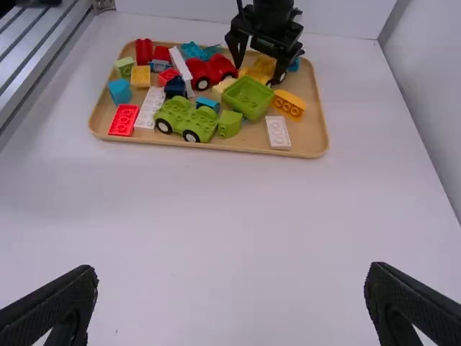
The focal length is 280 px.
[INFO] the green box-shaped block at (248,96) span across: 7.2cm
